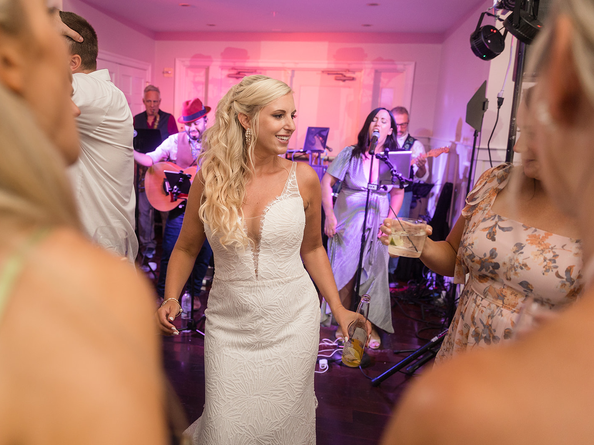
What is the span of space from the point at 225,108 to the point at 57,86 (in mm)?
1772

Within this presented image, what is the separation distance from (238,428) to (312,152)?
17.7 ft

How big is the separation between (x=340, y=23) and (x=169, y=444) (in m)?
7.73

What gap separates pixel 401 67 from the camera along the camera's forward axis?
26.2ft

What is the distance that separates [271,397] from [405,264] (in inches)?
163

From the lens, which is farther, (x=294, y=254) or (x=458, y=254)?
(x=294, y=254)

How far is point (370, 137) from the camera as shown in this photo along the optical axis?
13.5 feet

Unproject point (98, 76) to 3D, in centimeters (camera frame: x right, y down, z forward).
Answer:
(-106, -78, 225)

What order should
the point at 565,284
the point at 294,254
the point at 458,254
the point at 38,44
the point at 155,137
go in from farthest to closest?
1. the point at 155,137
2. the point at 294,254
3. the point at 458,254
4. the point at 565,284
5. the point at 38,44

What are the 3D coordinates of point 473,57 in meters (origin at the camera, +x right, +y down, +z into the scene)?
(2.05, -1.92, 5.08)

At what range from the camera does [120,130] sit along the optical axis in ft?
7.33

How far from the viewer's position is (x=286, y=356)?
1846mm

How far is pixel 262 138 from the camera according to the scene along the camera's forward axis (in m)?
2.11

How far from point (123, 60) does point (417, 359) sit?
7.13m

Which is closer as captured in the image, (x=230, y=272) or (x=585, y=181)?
(x=585, y=181)

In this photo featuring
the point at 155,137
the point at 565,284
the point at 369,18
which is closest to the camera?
the point at 565,284

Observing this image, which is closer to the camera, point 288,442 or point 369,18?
point 288,442

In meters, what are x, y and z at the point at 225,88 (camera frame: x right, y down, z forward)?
(-1.45, -2.69, 8.60)

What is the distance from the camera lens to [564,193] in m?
0.51

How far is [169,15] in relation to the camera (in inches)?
288

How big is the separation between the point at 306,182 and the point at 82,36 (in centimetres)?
140

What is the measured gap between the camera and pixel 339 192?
4.09 m

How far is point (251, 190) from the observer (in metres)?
2.06
